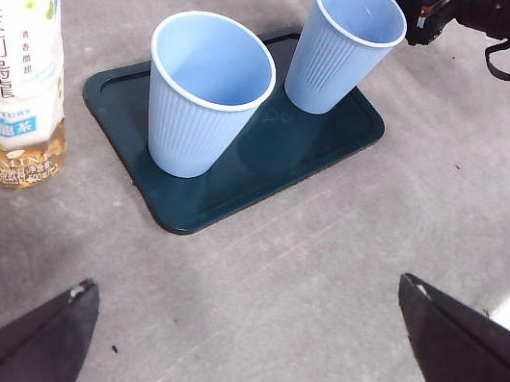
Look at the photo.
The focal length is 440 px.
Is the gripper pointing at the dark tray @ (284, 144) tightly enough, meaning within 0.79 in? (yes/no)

no

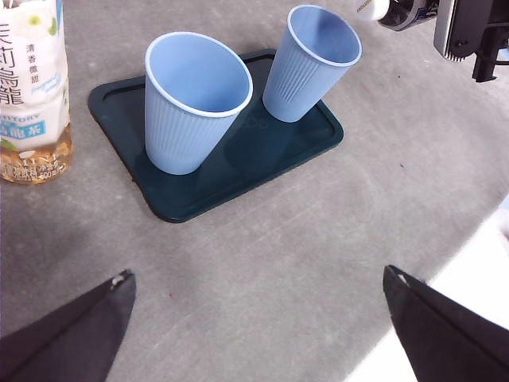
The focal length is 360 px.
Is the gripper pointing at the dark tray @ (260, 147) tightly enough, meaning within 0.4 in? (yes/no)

no

